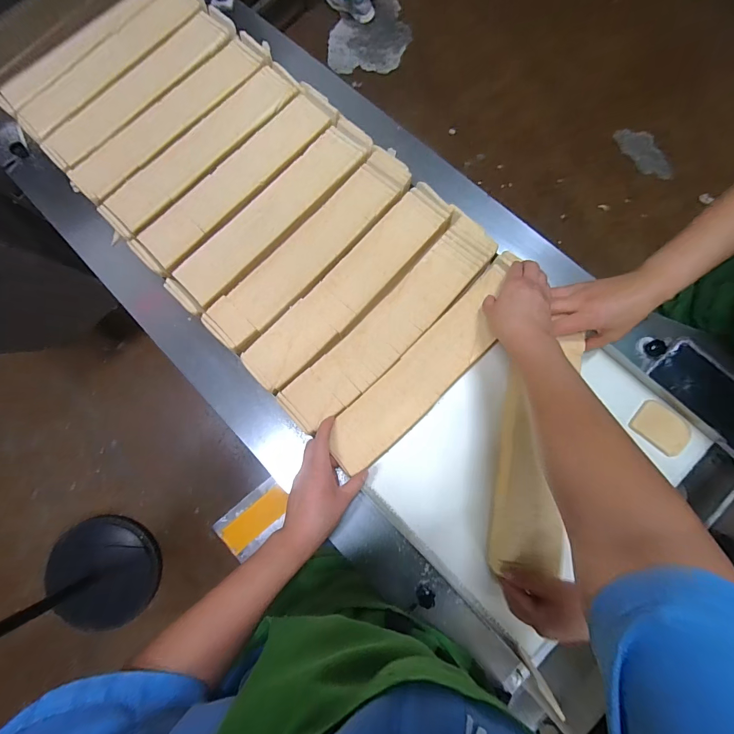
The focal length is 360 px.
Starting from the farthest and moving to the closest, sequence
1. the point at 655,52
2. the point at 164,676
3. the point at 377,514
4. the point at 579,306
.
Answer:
the point at 655,52 > the point at 377,514 > the point at 579,306 > the point at 164,676

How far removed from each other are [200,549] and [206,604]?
1280 mm

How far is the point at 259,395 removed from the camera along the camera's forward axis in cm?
54.4

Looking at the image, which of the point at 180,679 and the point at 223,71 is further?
the point at 223,71

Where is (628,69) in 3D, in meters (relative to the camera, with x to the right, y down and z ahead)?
(1.145, -1.304, 1.587)

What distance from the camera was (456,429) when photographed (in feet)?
1.77

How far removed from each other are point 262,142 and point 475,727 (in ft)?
2.39

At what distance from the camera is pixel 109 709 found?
10.54 inches

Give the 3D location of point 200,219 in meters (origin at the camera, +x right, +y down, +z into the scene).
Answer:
(-0.259, -0.229, 0.565)

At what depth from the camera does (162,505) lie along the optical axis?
1.43 meters

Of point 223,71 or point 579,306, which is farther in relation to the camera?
point 223,71

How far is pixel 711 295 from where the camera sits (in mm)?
555

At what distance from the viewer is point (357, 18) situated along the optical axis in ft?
5.48

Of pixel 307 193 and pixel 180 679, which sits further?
pixel 307 193

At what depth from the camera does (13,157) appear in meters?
0.65

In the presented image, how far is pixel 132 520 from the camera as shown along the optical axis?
4.525 ft

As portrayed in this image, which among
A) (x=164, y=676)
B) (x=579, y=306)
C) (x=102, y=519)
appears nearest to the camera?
(x=164, y=676)

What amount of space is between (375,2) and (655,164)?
1.46 metres

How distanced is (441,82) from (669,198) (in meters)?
1.15

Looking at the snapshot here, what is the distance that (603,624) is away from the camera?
0.22 m

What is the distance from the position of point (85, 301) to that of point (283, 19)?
1.50 m

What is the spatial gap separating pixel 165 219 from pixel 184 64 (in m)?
0.31

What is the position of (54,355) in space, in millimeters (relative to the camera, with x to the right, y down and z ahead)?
(-1209, -45, 1403)
